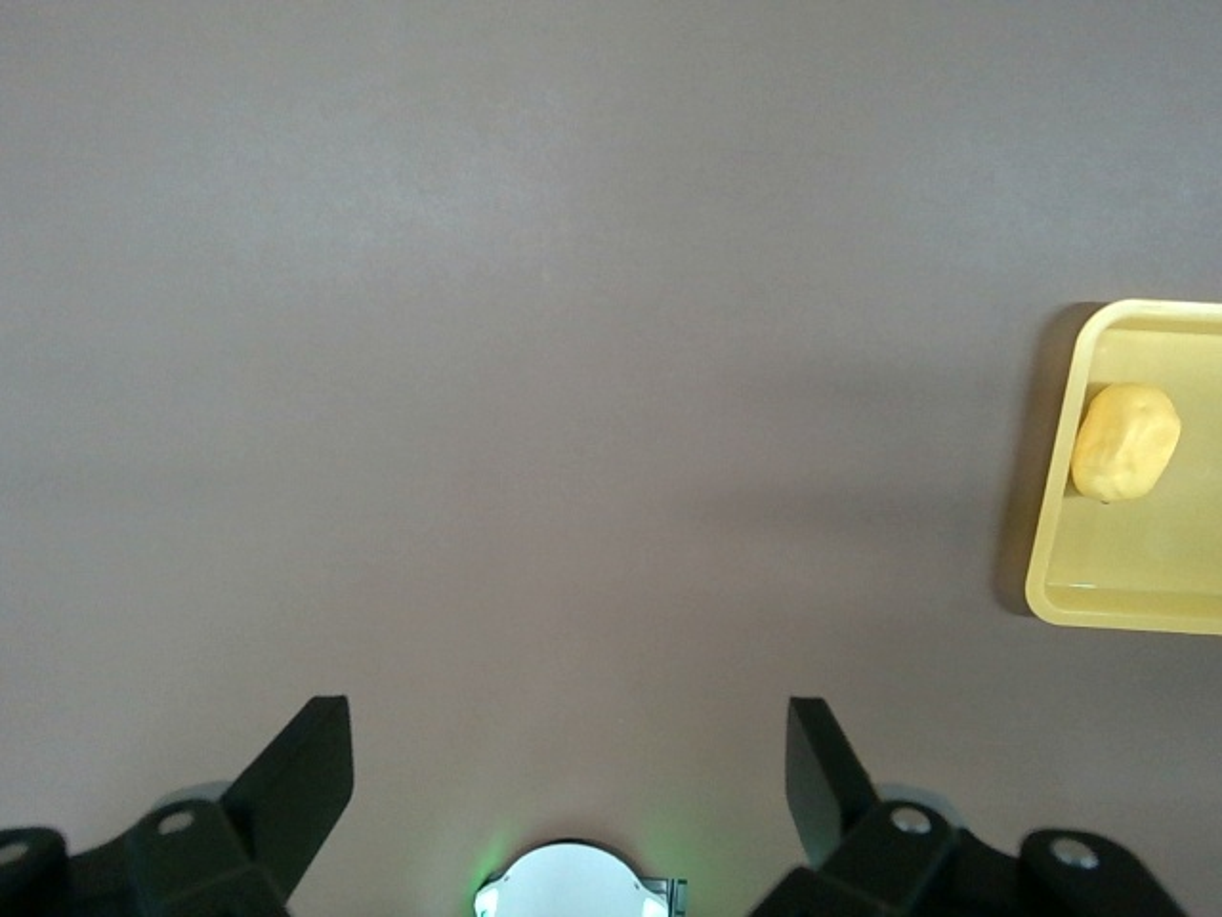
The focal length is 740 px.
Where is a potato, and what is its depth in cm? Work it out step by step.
Location: (1123, 442)
Edge pixels: (1103, 501), (1147, 387)
Span in pixels = sqrt((1147 - 1103)^2 + (501 - 387)^2) = 122 px
Actual span: about 8.8 cm
Distance from the camera = focal length * actual span / span in pixels = 740 * 8.8 / 122 = 53.4 cm
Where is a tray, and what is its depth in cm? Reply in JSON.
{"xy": [1068, 595], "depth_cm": 60.4}
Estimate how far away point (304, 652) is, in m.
0.655
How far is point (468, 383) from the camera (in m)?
0.586
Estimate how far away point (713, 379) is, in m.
0.577
